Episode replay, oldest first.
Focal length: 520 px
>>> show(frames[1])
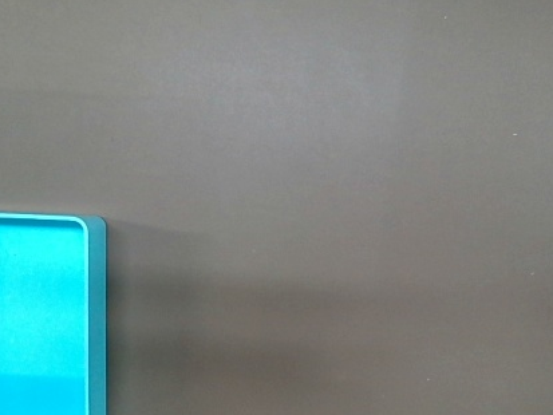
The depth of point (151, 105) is 58.1 centimetres.
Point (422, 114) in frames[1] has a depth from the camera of 60.0 centimetres.
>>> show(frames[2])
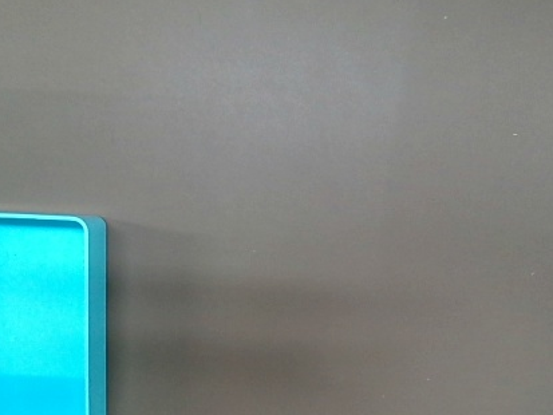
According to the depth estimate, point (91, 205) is 58.5 centimetres from the camera.
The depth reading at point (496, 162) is 60.9 centimetres.
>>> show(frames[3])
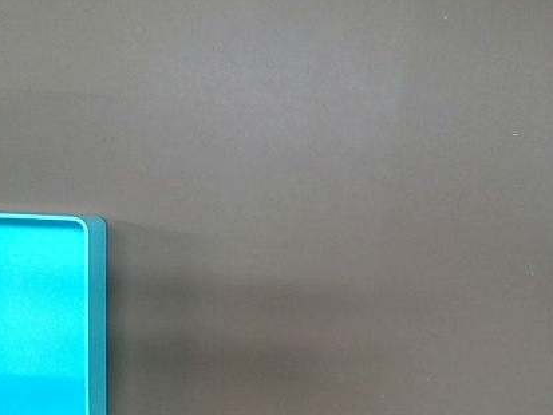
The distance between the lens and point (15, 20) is 56.5 centimetres.
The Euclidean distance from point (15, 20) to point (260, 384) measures 49.8 centimetres.
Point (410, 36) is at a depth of 59.2 centimetres.
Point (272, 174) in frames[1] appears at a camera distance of 59.5 centimetres.
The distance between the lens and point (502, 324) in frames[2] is 62.6 centimetres.
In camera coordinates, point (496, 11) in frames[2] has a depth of 59.6 centimetres.
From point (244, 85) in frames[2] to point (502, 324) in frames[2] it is 41.5 centimetres.
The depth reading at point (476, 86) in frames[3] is 60.1 centimetres.
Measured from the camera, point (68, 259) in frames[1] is 58.8 centimetres away.
